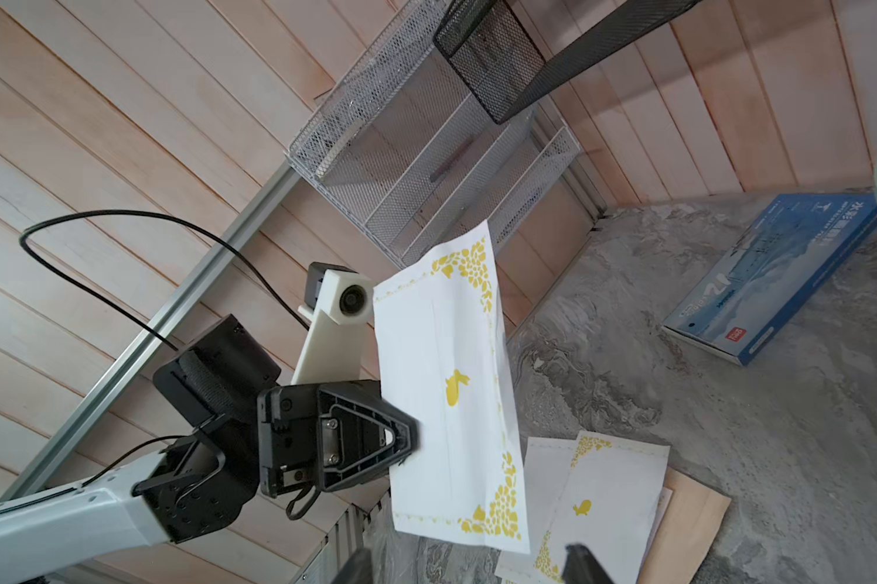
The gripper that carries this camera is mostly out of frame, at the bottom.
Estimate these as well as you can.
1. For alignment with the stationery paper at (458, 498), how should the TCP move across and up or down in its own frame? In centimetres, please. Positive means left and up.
[+0.9, -7.0]
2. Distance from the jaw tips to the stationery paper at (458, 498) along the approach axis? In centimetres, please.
8.7
